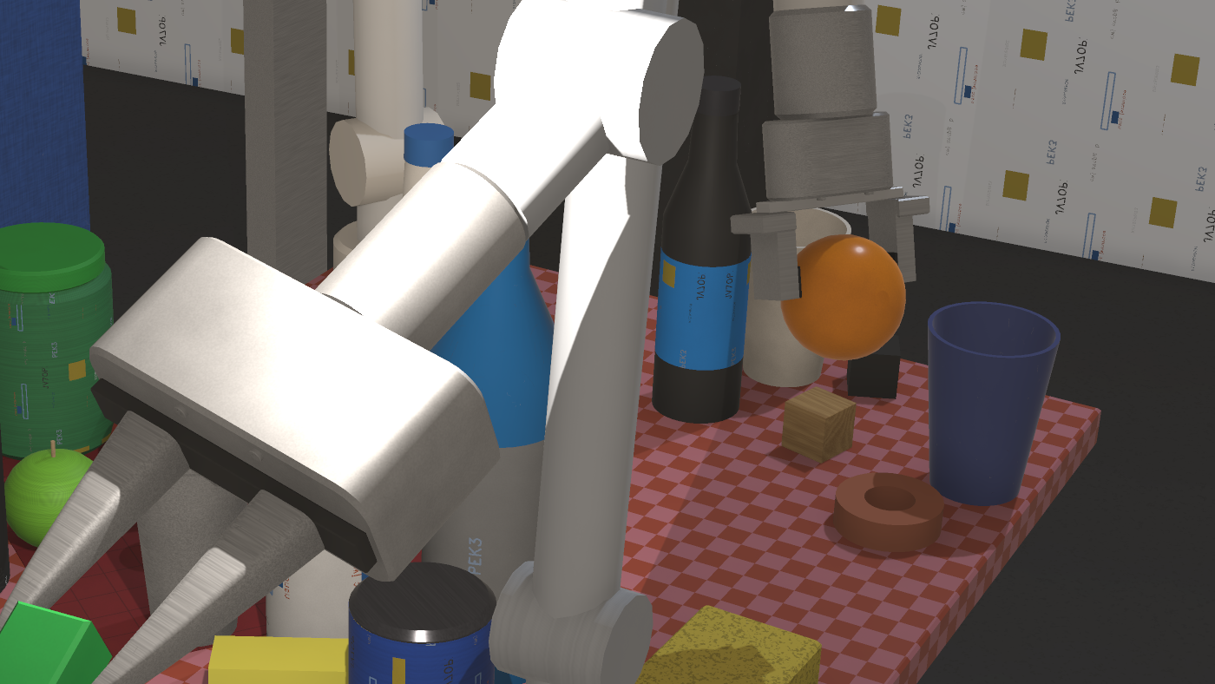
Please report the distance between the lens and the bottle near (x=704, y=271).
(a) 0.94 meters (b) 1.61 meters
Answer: b
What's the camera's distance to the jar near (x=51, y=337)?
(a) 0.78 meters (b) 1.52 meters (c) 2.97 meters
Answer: b
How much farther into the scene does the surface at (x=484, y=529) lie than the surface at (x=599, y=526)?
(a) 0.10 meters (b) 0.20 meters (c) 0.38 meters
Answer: b
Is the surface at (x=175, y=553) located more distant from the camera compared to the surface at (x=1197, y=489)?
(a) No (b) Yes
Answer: a
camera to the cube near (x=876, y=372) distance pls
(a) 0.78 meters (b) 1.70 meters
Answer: b
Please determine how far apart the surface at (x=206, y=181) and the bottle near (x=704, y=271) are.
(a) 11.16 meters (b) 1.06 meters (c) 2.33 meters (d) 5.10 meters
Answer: c
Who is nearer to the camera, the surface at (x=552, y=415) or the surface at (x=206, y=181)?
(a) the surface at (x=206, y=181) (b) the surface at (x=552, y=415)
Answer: b
